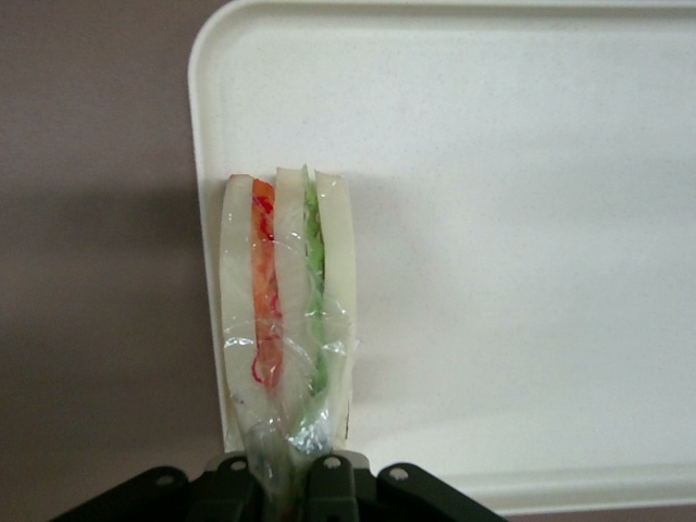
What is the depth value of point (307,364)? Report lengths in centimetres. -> 12.6 cm, roughly.
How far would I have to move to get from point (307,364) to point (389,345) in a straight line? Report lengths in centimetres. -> Best guess: 10.8 cm.
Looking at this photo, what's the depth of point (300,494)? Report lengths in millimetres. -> Somewhere near 111 mm.
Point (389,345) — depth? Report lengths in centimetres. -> 22.8 cm, roughly.
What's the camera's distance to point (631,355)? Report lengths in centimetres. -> I'd say 24.4 cm.
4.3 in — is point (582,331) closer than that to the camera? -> No
